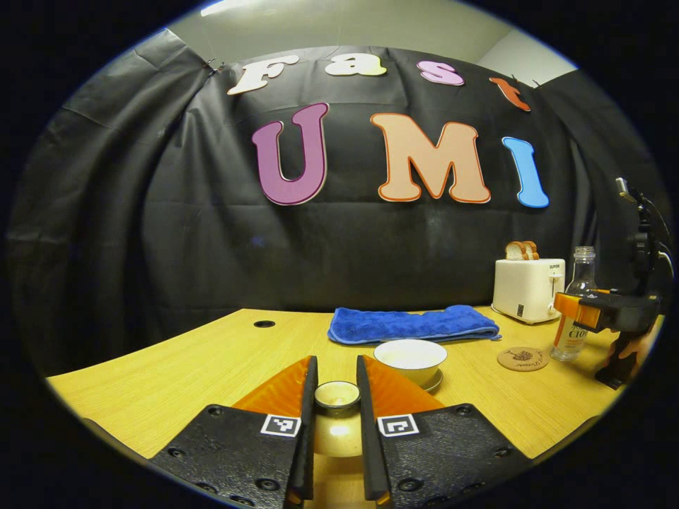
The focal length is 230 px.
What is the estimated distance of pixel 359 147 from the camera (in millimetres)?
548

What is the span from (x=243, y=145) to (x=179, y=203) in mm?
291

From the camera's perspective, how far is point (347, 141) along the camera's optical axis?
0.550m

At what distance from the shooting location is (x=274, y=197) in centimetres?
60.7

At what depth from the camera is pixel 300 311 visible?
0.645 meters

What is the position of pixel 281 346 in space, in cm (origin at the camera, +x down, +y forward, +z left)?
(18.9, 36.8, 10.4)

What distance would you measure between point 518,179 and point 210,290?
1.022m

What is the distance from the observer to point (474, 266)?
1.798 feet

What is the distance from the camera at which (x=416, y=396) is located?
0.275 ft

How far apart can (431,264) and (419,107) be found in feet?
1.785

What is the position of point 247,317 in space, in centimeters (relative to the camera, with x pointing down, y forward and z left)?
(19.4, 56.1, 25.3)

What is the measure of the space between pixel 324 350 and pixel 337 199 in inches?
16.42

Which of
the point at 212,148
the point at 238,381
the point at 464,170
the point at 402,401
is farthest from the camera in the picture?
the point at 212,148

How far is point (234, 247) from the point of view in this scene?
24.66 inches

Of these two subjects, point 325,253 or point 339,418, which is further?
point 325,253

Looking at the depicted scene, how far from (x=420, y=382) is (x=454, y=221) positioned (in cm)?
48.0

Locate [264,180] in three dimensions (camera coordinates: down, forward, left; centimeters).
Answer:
(-24.8, 61.0, 21.9)

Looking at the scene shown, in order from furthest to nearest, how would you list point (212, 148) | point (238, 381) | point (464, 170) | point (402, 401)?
point (212, 148) → point (464, 170) → point (238, 381) → point (402, 401)

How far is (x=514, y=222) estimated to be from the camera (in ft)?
1.675

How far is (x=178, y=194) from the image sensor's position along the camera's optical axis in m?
0.532

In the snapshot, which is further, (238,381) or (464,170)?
(464,170)

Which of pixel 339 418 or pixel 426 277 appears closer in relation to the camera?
pixel 339 418

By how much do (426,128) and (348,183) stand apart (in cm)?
30.8
